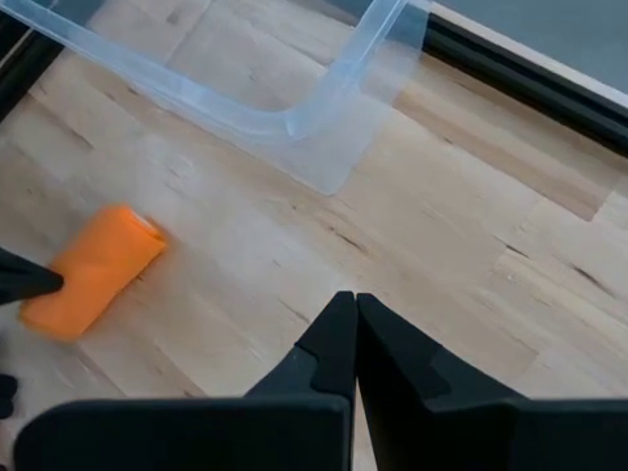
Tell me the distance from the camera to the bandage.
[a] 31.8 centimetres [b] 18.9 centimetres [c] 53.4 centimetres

a

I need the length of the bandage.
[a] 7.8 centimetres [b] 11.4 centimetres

b

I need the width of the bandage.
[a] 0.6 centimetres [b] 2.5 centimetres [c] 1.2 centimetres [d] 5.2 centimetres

d

